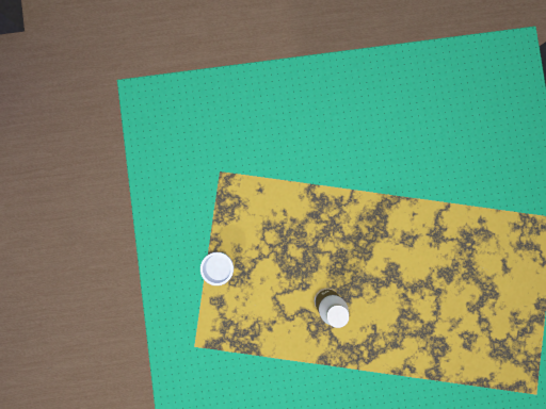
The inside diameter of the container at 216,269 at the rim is 46 millimeters.
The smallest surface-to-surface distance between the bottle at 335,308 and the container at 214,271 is 140 millimeters.
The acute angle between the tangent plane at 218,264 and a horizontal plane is 0°.
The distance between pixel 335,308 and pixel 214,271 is 221 millimeters.
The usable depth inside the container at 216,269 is 27 millimeters.
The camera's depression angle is 87°.
